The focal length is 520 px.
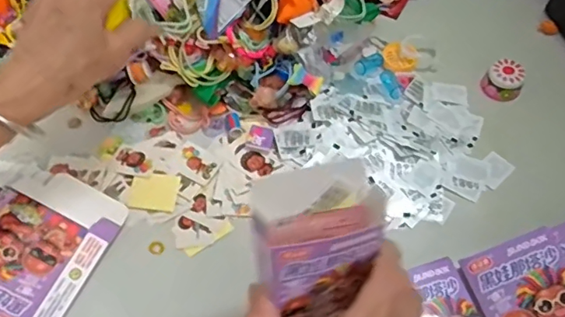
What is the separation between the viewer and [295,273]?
0.281 m

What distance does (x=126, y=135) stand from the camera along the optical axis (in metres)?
0.460

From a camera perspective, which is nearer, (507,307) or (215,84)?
(507,307)

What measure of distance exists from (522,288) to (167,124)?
0.314 m

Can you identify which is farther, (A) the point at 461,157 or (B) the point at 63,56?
(A) the point at 461,157

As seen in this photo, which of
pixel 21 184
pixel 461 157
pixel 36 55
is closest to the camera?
pixel 36 55

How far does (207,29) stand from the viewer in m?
0.455

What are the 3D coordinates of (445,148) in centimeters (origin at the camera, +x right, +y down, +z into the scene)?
(14.0, -0.8, 44.5)

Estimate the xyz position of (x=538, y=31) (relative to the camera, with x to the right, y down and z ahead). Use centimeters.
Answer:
(25.7, -12.8, 52.1)

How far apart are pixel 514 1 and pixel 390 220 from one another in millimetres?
295

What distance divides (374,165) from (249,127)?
0.114 metres

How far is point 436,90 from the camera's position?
1.572 feet

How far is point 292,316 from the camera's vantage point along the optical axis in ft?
0.993

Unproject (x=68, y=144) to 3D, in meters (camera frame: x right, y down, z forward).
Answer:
(-0.191, -0.012, 0.465)

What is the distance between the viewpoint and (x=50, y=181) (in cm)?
40.7

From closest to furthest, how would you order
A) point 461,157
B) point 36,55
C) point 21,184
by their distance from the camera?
point 36,55
point 21,184
point 461,157

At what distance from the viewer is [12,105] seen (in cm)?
30.7

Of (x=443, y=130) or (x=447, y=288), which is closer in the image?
(x=447, y=288)

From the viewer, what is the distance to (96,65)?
0.337m

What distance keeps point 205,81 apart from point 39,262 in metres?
0.196

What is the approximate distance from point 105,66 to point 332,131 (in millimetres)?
193

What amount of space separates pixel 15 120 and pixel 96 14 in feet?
0.281

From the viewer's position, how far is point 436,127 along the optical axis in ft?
1.498
